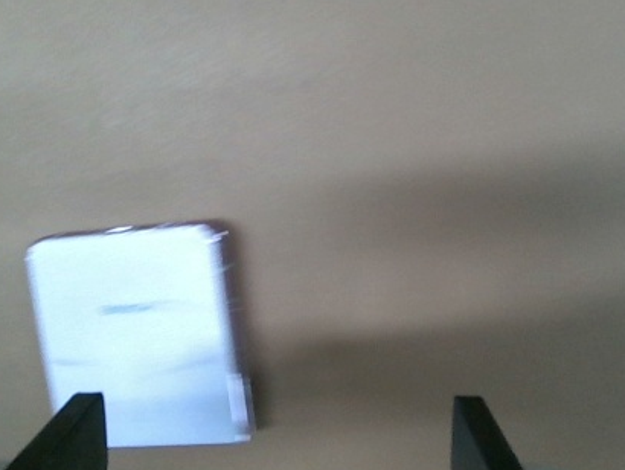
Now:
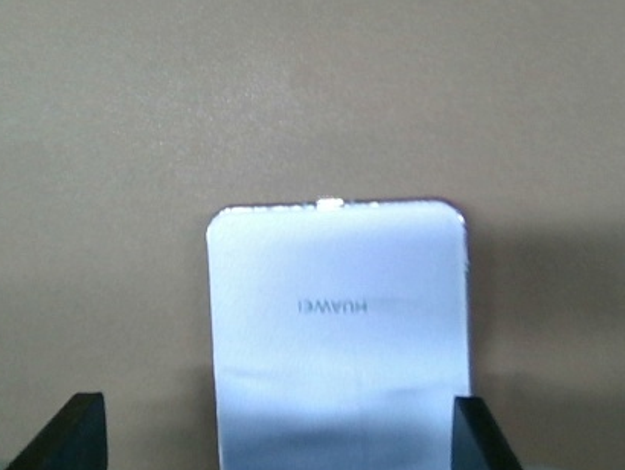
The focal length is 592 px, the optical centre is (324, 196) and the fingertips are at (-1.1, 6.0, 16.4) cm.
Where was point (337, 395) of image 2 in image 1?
[134, 373]
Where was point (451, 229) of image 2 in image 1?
[206, 245]
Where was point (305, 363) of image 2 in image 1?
[109, 352]
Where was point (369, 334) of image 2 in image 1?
[152, 328]
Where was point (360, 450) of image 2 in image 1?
[161, 411]
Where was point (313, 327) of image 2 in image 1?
[111, 325]
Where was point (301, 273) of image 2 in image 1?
[98, 286]
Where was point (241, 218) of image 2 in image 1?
[50, 247]
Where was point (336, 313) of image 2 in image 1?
[127, 313]
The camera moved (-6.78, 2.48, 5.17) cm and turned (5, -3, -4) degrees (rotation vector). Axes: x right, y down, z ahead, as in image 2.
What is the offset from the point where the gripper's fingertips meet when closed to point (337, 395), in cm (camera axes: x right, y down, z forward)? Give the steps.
Match in image 1: (134, 373)
Lens distortion: small
Without the rotation = (134, 373) rotated by (-5, 3, 4) degrees = (149, 415)
Shift in x = 149 - 337 = -188 px
Pixels from centre = 149 - 324 = -175 px
Depth = (focal length · move right - pixels from centre · move ahead) / shift = (592 · (-6.78) - (-175) · 5.17) / (-188) = (-4013.76 - (-904.75)) / (-188) = -3109.01 / (-188) = 16.5 cm
Right of the camera = (x - centre x) · depth / focal length = (337 - 324) · 16.5 / 592 = 0.4 cm
Down from the camera = (y - centre y) · depth / focal length = (395 - 196) · 16.5 / 592 = 5.5 cm
From the fingertips = (right, down, depth) - fingertips = (0.4, 5.5, 16.5) - (-1.1, 6.0, 16.4) = (1.5, -0.5, 0.1) cm
Would closing now pinch that exact spot? yes
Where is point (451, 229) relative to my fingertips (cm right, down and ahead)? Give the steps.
Match in image 1: (206, 245)
Lens distortion: small
Without the rotation = (206, 245) rotated by (-5, 3, 4) degrees = (232, 289)
Shift in x = 232 - 451 = -219 px
Pixels from centre = 232 - 324 = -92 px
Depth = (focal length · move right - pixels from centre · move ahead) / shift = (592 · (-6.78) - (-92) · 5.17) / (-219) = (-4013.76 - (-475.64)) / (-219) = -3538.12 / (-219) = 16.2 cm
Right of the camera = (x - centre x) · depth / focal length = (451 - 324) · 16.2 / 592 = 3.5 cm
Down from the camera = (y - centre y) · depth / focal length = (229 - 196) · 16.2 / 592 = 0.9 cm
From the fingertips = (right, down, depth) - fingertips = (3.5, 0.9, 16.2) - (-1.1, 6.0, 16.4) = (4.6, -5.1, -0.2) cm
Would closing now pinch that exact spot? no
